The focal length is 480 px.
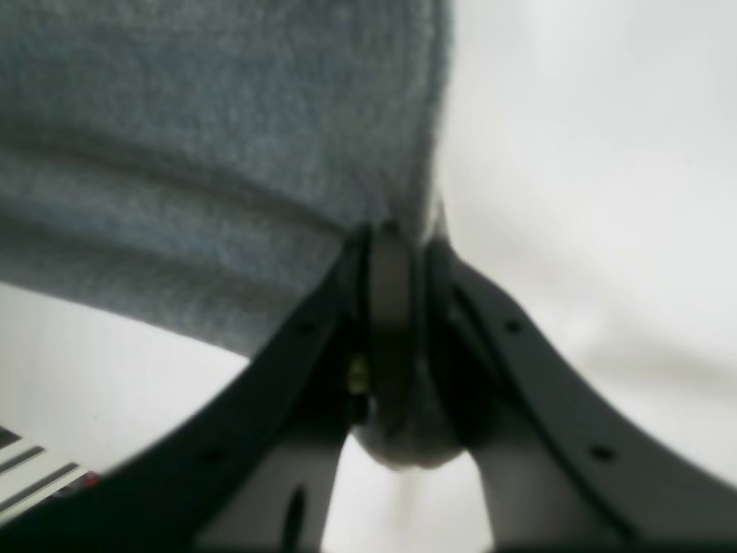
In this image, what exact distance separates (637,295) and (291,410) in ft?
0.32

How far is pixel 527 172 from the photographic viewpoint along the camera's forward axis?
125 mm

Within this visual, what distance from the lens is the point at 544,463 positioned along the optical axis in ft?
0.20

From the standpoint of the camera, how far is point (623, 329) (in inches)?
4.84

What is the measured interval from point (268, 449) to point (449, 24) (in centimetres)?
10.9

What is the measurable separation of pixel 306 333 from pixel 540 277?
74 millimetres

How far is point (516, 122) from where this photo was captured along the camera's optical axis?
0.404 ft

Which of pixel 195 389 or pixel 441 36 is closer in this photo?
pixel 441 36

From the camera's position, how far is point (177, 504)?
5.2cm

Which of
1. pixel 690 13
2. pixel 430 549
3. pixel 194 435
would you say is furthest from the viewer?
pixel 430 549

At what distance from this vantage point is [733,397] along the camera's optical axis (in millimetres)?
115

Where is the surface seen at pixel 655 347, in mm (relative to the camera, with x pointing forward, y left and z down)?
(120, -76, 19)

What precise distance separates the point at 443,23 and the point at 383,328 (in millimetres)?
81

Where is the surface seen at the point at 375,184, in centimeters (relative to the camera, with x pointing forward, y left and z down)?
(12.8, -0.2, -2.4)

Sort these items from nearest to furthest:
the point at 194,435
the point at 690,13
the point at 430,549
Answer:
the point at 194,435 < the point at 690,13 < the point at 430,549

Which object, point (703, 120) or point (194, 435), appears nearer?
point (194, 435)

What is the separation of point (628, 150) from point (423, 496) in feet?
0.41

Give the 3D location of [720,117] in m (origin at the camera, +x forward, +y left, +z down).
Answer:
(0.102, -0.080, -0.036)

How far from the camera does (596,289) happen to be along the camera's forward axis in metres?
0.12

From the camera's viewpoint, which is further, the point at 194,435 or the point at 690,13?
the point at 690,13

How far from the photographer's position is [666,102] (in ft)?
0.35

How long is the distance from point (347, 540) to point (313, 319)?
134 mm

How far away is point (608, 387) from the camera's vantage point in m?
0.13
